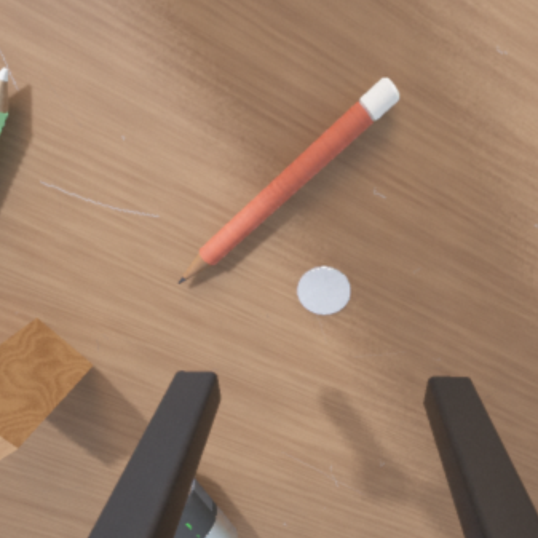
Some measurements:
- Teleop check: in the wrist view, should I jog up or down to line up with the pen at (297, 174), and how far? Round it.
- up by 5 centimetres
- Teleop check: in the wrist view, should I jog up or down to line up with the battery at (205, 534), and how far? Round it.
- down by 16 centimetres
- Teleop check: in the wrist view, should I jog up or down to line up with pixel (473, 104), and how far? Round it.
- up by 8 centimetres
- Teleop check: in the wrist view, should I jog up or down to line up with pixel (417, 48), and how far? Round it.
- up by 9 centimetres
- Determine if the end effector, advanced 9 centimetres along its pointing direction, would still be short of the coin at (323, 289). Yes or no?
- no
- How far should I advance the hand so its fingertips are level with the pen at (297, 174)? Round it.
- 6 centimetres
